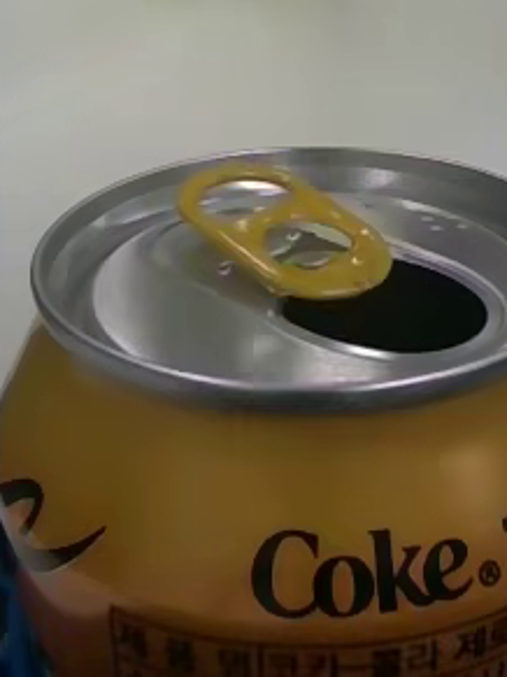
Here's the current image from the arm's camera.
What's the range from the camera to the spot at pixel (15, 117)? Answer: The spot at pixel (15, 117) sits about 32.4 cm away.
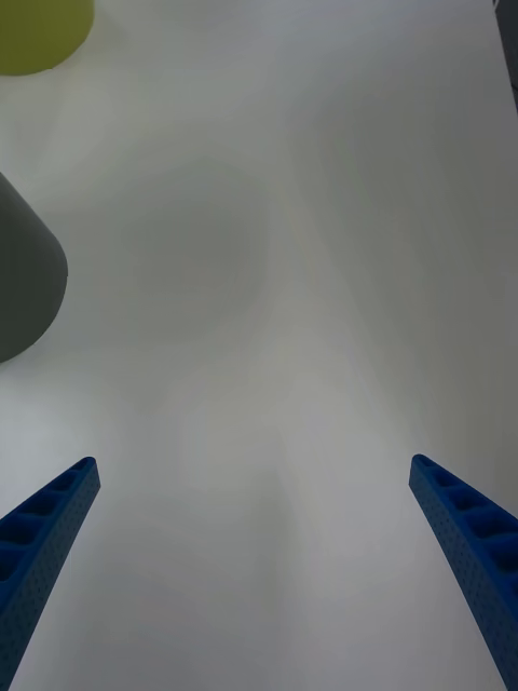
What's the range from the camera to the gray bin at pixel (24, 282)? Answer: The gray bin at pixel (24, 282) sits about 33.7 cm away.
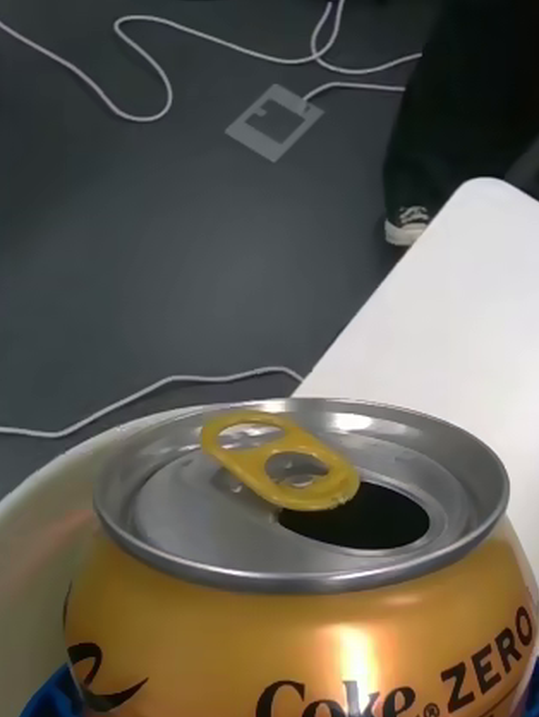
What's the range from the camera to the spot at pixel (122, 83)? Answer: The spot at pixel (122, 83) sits about 179.4 cm away.
